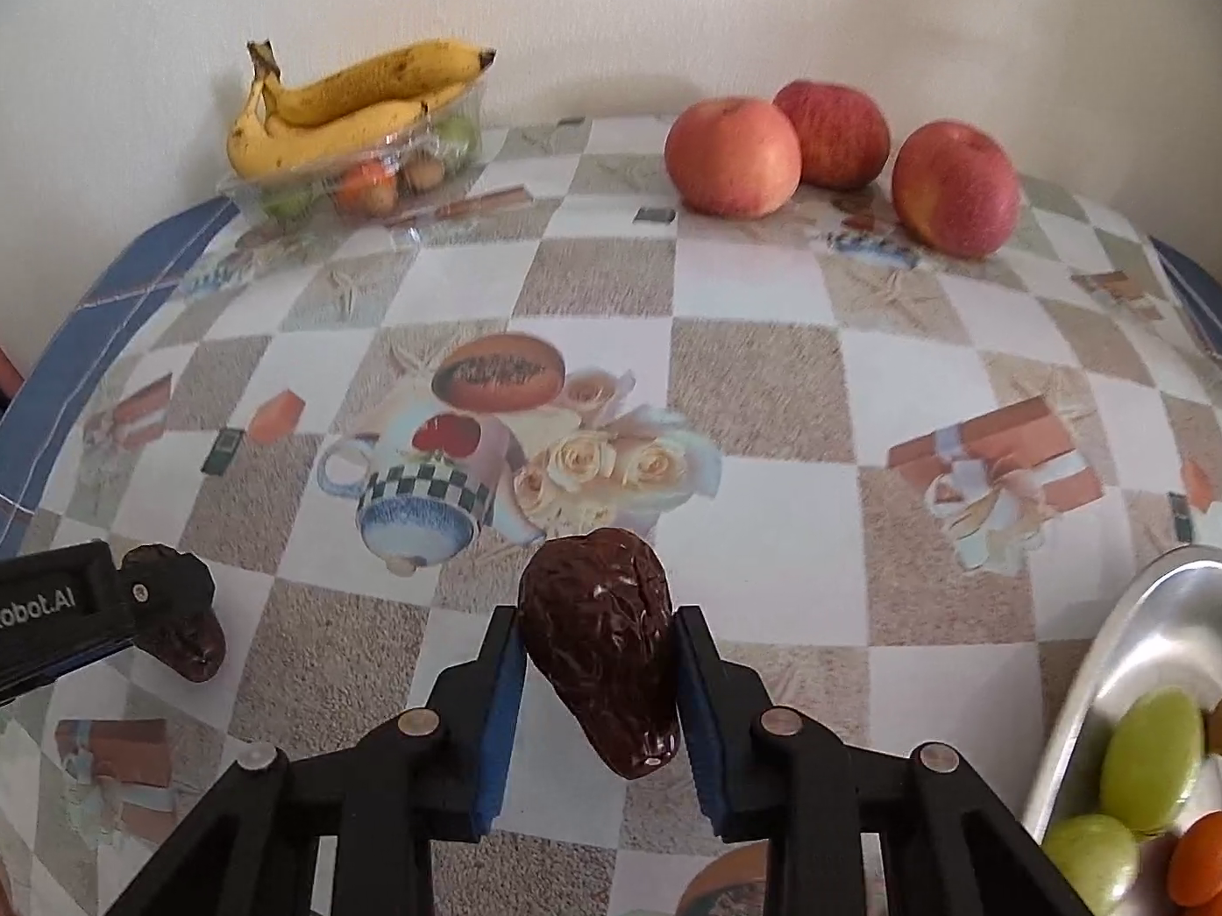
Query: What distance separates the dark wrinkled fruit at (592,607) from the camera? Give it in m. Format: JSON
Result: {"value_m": 0.093}
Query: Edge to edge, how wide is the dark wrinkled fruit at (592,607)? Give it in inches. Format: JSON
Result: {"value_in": 1.0}
